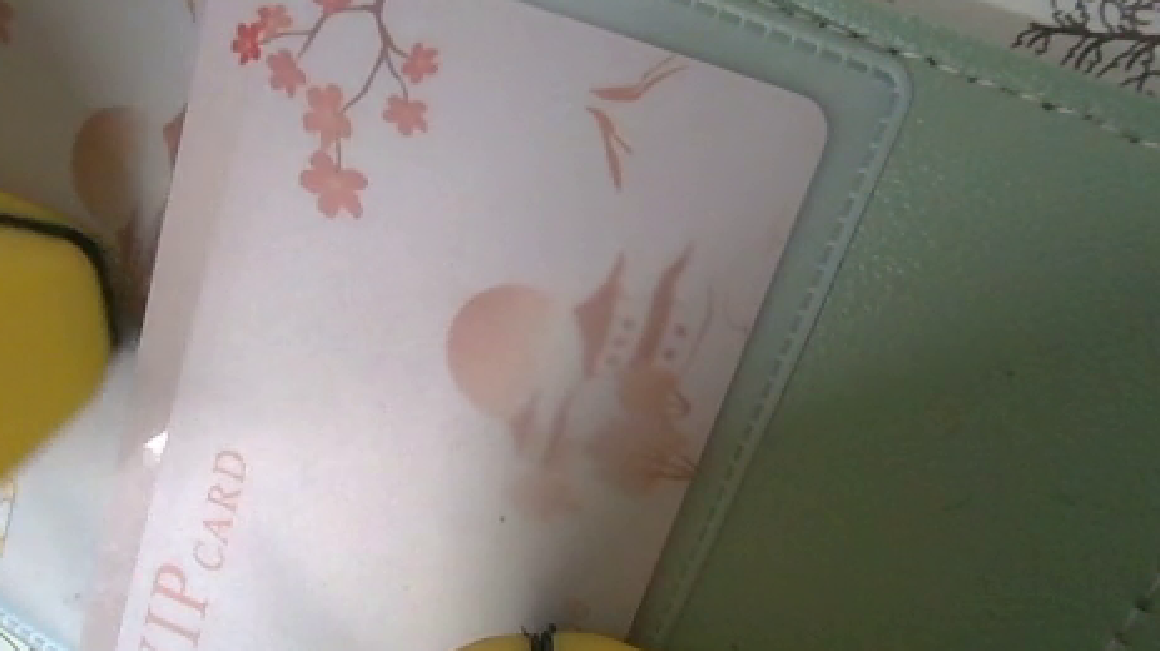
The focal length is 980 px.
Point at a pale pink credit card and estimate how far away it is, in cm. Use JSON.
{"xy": [474, 289], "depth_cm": 9.1}
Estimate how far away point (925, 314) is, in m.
0.081
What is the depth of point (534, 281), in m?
0.089
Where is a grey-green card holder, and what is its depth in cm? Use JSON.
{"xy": [1023, 436], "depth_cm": 8.0}
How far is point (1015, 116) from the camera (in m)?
0.076
